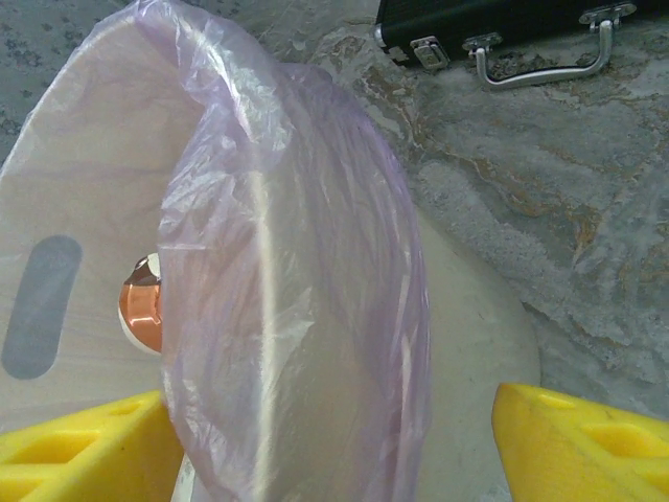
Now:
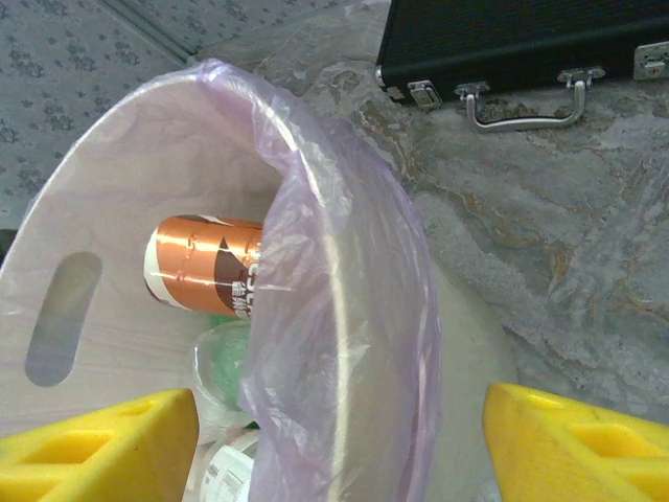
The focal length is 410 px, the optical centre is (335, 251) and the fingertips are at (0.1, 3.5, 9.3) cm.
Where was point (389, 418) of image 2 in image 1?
[350, 420]
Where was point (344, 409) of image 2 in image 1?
[274, 411]
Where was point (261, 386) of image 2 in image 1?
[180, 377]
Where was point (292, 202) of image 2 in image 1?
[209, 134]
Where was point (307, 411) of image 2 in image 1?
[229, 413]
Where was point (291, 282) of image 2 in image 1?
[205, 238]
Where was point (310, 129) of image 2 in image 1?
[247, 55]
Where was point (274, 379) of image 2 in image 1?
[194, 367]
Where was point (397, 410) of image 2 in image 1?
[365, 408]
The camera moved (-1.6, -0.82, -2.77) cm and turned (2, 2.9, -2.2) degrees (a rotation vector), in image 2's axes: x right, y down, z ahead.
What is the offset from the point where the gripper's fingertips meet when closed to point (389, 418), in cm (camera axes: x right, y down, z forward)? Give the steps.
Same point in image 1: (350, 420)
Lens distortion: small
Corrected for the turn = (350, 420) rotated by (-2, -2.9, 2.2) degrees = (322, 437)
Disparity in x = 322 - 389 = -67 px
Pixels from centre = 322 - 335 = -13 px
Depth = (focal length * move right - pixels from centre * move ahead) / disparity = (410 * (-1.6) - (-13) * (-2.77)) / (-67) = (-656 - 36.01) / (-67) = -692.01 / (-67) = 10.3 cm
Right of the camera = (x - centre x) * depth / focal length = (389 - 335) * 10.3 / 410 = 1.4 cm
Down from the camera = (y - centre y) * depth / focal length = (418 - 251) * 10.3 / 410 = 4.2 cm
From the fingertips = (right, down, depth) - fingertips = (1.4, 4.2, 10.3) - (0.1, 3.5, 9.3) = (1.3, 0.7, 1.0) cm
Would the fingertips close on that exact spot? maybe
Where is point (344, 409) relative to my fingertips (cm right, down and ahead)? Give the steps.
Same point in image 1: (274, 411)
Lens distortion: small
Corrected for the turn = (274, 411) rotated by (-2, -2.9, 2.2) degrees = (245, 426)
Disparity in x = 245 - 344 = -99 px
Pixels from centre = 245 - 335 = -90 px
Depth = (focal length * move right - pixels from centre * move ahead) / disparity = (410 * (-1.6) - (-90) * (-2.77)) / (-99) = (-656 - 249.3) / (-99) = -905.3 / (-99) = 9.1 cm
Right of the camera = (x - centre x) * depth / focal length = (344 - 335) * 9.1 / 410 = 0.2 cm
Down from the camera = (y - centre y) * depth / focal length = (409 - 251) * 9.1 / 410 = 3.5 cm
From the fingertips = (right, down, depth) - fingertips = (0.2, 3.5, 9.1) - (0.1, 3.5, 9.3) = (0.1, 0.0, -0.2) cm
Would the fingertips close on that exact spot? yes
